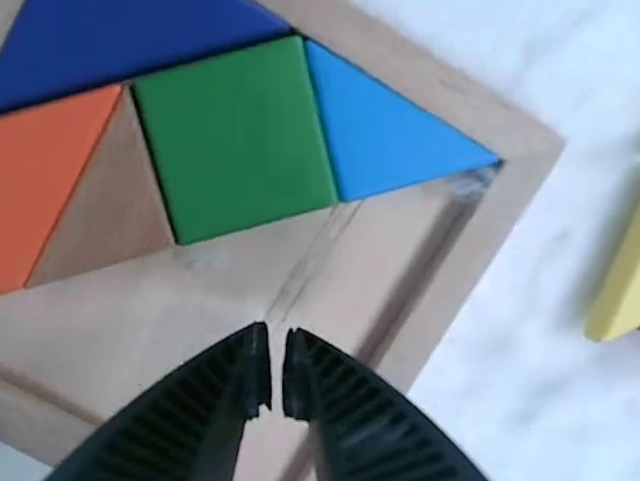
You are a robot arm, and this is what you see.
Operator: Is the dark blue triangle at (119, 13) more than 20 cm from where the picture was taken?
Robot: Nope.
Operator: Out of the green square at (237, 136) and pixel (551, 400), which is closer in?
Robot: Of pixel (551, 400) and the green square at (237, 136), the one nearer the lens is the green square at (237, 136).
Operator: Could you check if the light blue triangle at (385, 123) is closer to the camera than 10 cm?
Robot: Nope.
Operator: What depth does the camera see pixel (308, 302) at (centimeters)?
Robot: The camera depth at pixel (308, 302) is 14.3 cm.
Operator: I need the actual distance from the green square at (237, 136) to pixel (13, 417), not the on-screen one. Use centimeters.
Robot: The direct distance between the green square at (237, 136) and pixel (13, 417) works out to 8.5 cm.
